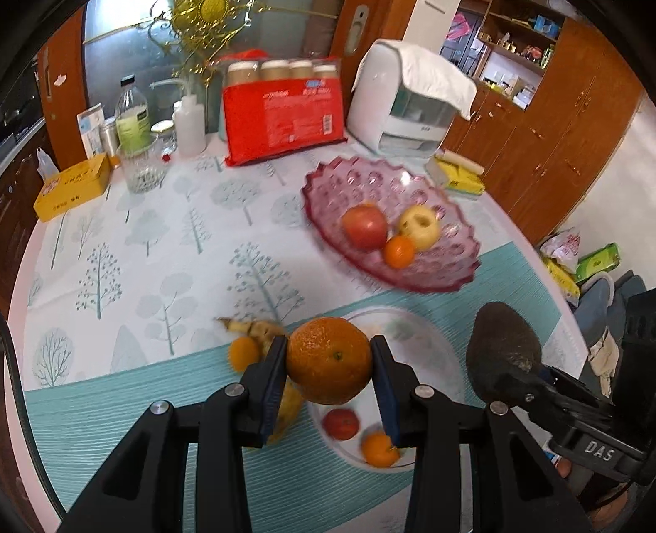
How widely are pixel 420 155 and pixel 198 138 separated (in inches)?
22.42

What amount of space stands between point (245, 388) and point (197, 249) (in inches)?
11.39

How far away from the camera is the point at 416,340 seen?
305 mm

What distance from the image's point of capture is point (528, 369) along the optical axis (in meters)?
0.108

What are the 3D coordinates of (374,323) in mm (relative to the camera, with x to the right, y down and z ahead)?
(58, 71, 307)

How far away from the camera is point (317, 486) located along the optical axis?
0.180 meters

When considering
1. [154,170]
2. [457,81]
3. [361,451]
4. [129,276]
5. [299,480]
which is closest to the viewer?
[299,480]

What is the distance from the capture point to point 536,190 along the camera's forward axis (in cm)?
134.3

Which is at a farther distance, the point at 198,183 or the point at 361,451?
the point at 198,183

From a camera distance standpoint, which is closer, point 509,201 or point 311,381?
point 311,381

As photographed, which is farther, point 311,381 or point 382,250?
point 382,250

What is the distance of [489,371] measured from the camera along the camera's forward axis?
0.117 metres

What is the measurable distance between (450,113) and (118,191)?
0.795m

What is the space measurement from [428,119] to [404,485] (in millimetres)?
717

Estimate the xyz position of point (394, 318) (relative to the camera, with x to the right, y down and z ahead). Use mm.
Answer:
(87, 66, 318)

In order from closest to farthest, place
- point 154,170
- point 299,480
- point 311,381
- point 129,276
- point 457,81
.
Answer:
1. point 311,381
2. point 299,480
3. point 129,276
4. point 154,170
5. point 457,81

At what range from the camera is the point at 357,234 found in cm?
33.3

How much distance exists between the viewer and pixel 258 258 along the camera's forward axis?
12.88 inches

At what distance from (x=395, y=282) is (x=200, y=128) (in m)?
0.473

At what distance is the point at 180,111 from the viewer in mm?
363

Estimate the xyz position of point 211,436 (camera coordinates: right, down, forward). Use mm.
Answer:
(-32, 45, 52)

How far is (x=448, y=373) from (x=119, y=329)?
413 mm

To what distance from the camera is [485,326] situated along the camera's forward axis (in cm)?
14.5
